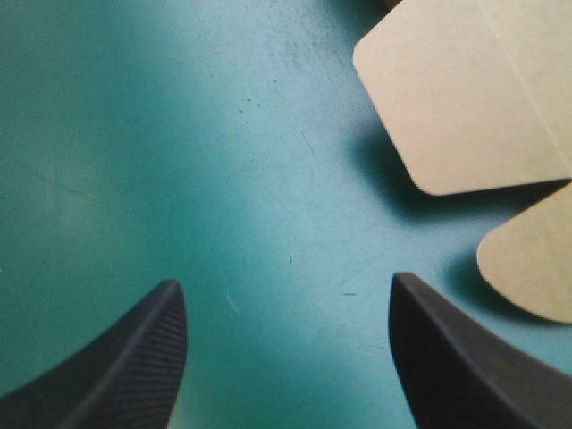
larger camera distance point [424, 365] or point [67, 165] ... Point [67, 165].
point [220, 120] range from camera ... 38.7 cm.
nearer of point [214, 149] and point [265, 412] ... Point [265, 412].
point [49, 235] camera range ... 36.1 cm.
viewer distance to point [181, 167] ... 37.4 cm.
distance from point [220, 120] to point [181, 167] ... 5.4 cm.
